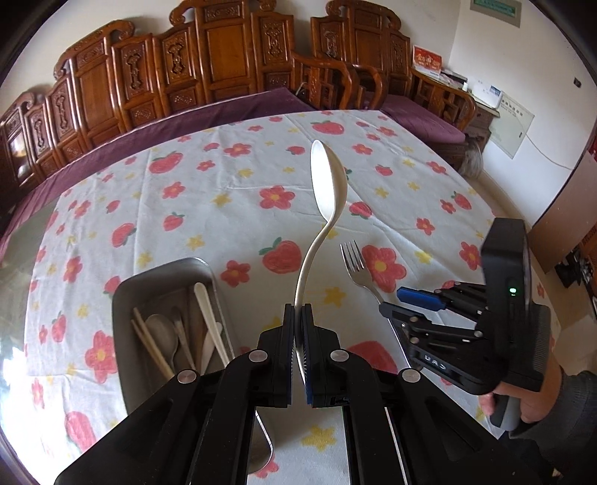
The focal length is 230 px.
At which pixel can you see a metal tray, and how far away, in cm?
(164,276), 21.7 cm

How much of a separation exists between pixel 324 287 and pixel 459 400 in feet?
0.748

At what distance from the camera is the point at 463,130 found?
2.932 ft

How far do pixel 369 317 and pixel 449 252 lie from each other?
181mm

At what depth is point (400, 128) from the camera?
0.540m

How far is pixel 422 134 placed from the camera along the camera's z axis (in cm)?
76.9

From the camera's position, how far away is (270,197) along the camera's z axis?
0.343 meters

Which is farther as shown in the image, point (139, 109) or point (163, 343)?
point (139, 109)

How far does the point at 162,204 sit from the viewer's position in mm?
331

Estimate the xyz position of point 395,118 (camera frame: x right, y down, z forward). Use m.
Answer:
(0.402, -0.560, 0.767)

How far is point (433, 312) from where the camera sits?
0.807 feet

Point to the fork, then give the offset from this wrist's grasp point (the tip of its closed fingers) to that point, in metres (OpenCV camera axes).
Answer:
(355, 265), offset (0.071, -0.020, 0.149)

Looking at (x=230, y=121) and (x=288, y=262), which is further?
(x=230, y=121)

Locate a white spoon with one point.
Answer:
(327, 183)

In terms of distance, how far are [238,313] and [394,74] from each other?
1598 mm

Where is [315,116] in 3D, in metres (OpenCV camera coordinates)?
(0.047, -0.367, 0.532)

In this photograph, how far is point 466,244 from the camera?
31.1 cm

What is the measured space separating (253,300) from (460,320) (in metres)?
0.266

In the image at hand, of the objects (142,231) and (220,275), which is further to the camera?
(142,231)

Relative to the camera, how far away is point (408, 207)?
347mm
